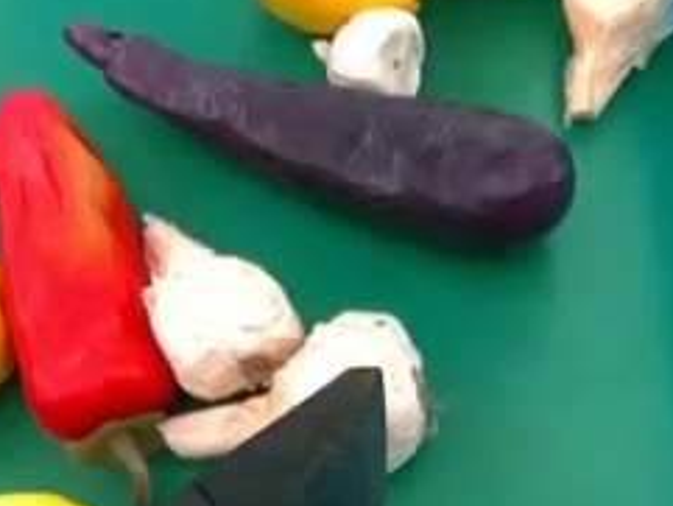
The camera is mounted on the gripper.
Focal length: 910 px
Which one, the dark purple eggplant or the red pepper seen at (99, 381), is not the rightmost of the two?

The red pepper.

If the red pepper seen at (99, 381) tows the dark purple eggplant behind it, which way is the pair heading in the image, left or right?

Left.

